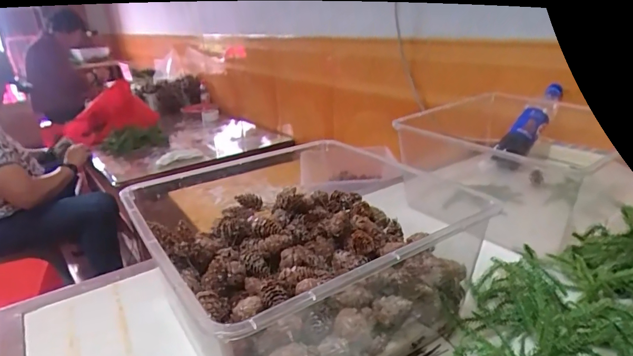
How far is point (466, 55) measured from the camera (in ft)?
3.676

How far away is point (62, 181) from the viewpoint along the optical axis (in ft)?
4.790

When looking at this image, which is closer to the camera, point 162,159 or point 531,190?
point 531,190

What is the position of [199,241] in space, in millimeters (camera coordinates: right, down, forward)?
(-122, 67, 426)

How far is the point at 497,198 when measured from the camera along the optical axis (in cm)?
70.8

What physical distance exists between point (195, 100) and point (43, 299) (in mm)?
2303

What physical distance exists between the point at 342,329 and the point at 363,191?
47.8 centimetres

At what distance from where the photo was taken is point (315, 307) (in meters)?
0.353

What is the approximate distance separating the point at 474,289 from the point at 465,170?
15.49 inches

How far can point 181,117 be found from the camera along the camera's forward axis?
2296 mm

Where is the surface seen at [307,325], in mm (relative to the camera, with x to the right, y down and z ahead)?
(-8, 125, 346)

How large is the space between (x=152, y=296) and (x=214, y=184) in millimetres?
1113

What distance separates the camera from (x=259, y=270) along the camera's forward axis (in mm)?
422

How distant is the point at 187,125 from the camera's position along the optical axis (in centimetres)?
226.2

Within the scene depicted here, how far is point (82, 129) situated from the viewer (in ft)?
6.538

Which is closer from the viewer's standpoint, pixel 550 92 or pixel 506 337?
pixel 506 337

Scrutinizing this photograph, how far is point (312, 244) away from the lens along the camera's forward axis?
0.484 metres

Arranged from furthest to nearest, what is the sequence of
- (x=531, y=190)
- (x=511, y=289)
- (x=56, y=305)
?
1. (x=531, y=190)
2. (x=56, y=305)
3. (x=511, y=289)

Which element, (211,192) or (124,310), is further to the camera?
(211,192)

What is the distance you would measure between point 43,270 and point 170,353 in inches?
37.79

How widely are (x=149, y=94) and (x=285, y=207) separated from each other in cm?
211.8

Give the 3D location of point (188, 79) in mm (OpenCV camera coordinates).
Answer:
(-743, -575, 2374)

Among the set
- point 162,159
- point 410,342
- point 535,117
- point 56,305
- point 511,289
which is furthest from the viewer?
point 162,159
